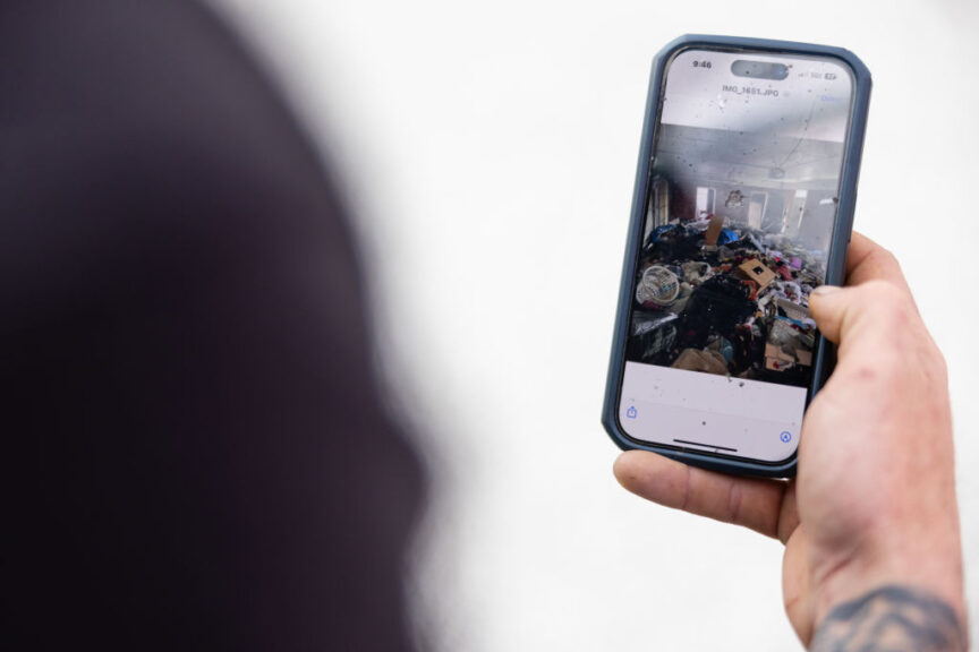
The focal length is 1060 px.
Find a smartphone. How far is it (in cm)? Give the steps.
Position in the image: (735, 249)
Opposite edges: (695, 463), (773, 42)
Span in the image = sqrt((773 - 695)^2 + (463 - 42)^2) = 428 px
Actual span: about 15.7 cm
Depth = focal length * actual span / span in the image = 1060 * 15.7 / 428 = 38.9 cm
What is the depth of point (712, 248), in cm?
39.0
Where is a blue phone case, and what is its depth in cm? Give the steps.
Position in the image: (639, 217)
Opposite edges: (673, 459), (785, 41)
Span in the image = sqrt((785 - 673)^2 + (459 - 41)^2) = 433 px
Actual span: about 15.7 cm
Depth = focal length * actual span / span in the image = 1060 * 15.7 / 433 = 38.4 cm
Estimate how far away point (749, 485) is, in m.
0.397
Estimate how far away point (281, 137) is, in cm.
46.6
